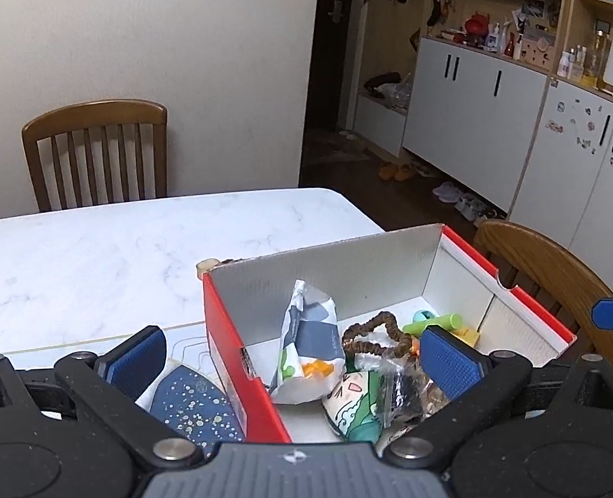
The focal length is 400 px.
Relative to the camera, point (347,122) sits at a depth of three hundred seventeen centimetres.
The range from the camera to point (224,113) is one hundred twenty-nine centimetres.
Of point (221,155) and point (69,120), the one farther from the camera is point (221,155).
